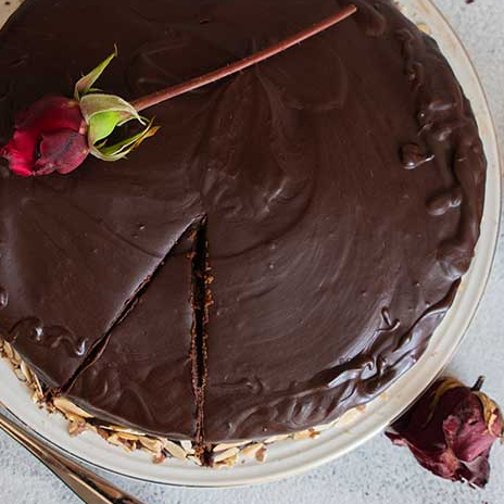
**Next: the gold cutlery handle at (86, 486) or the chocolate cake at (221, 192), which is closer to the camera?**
The chocolate cake

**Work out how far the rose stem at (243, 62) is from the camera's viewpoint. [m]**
~0.529 m

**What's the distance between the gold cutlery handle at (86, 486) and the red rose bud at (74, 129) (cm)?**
~25.9 cm

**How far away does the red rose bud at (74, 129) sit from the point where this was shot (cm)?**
~49.7 cm

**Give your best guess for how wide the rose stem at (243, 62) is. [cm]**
~0.4 cm

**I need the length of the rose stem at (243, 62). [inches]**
~3.7 in

